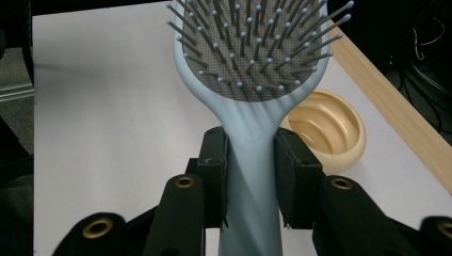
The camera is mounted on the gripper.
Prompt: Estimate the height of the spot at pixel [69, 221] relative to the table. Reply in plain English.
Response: It's 0.0 in up.

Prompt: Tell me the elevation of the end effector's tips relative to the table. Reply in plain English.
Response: The tips are 7.6 in up.

